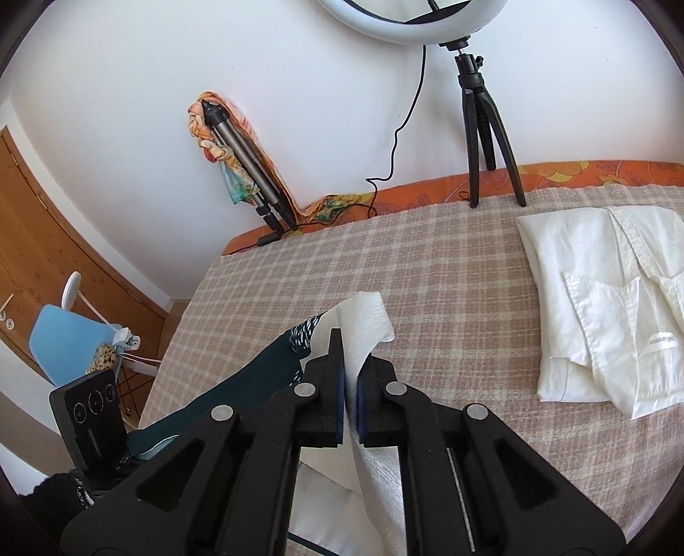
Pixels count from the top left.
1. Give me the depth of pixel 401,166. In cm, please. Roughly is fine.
approx. 43 centimetres
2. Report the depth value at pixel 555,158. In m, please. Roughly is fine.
approx. 0.30 metres
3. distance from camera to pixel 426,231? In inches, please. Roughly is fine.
approx. 14 inches
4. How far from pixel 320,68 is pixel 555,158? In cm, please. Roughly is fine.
approx. 40 centimetres
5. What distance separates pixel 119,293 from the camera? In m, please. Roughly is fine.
approx. 1.24 metres
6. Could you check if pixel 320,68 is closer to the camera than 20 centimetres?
no
